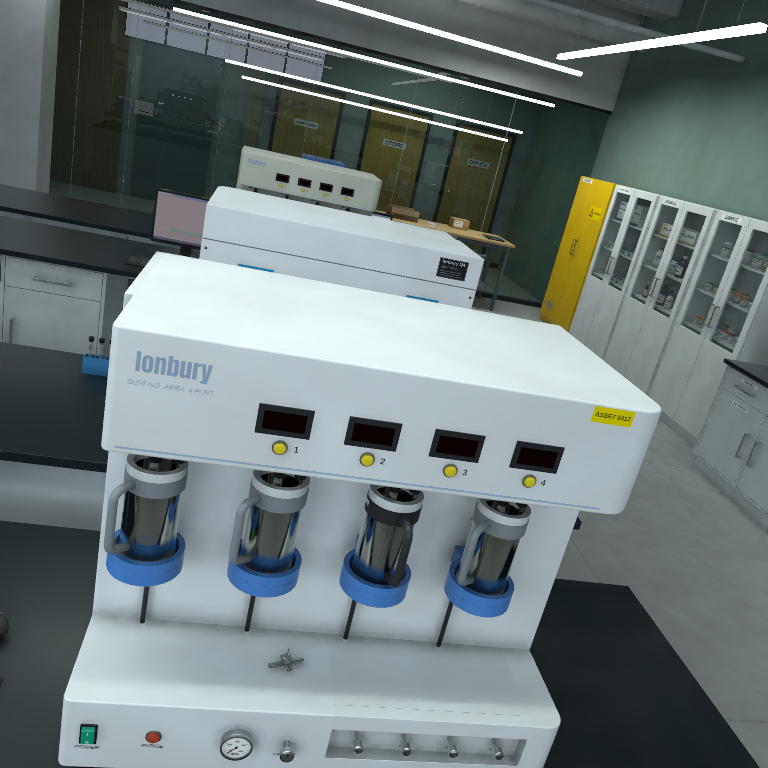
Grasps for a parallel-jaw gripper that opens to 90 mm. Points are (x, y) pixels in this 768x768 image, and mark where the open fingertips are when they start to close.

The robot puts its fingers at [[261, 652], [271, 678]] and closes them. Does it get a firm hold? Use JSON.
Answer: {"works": false, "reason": "slips"}

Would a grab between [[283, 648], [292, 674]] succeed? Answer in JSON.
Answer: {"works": true}

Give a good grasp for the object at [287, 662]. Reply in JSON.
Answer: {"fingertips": [[273, 669], [298, 655]]}

